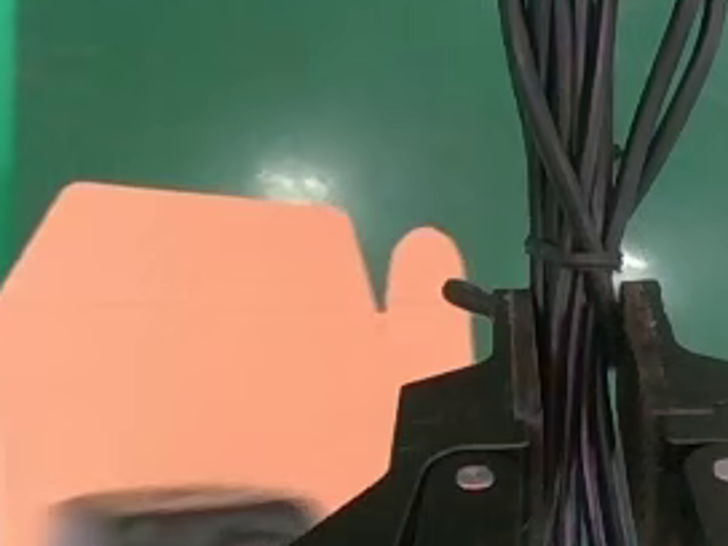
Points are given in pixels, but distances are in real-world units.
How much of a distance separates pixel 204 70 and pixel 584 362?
507mm

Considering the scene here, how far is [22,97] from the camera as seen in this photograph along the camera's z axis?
0.56 meters

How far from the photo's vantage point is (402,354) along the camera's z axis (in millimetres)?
586

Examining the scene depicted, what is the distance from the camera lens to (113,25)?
0.60 metres

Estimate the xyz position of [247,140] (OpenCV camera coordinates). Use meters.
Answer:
(-0.059, -0.070, 0.635)

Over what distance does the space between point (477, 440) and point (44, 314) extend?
0.39m

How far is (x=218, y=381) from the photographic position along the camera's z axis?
523 millimetres

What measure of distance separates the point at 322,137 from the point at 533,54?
528mm

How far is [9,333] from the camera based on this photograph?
0.47 metres

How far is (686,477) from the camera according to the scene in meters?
0.11

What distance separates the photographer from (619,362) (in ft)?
0.47

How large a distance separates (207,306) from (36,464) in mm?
103

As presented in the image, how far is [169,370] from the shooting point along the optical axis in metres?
0.51

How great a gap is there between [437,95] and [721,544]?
0.66m

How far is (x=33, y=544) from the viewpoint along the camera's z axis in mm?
459

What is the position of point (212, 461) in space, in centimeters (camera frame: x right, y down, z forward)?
(-6.3, 8.1, 51.1)

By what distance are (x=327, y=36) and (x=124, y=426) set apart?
0.29 meters

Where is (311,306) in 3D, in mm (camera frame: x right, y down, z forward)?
(-23, 16, 561)
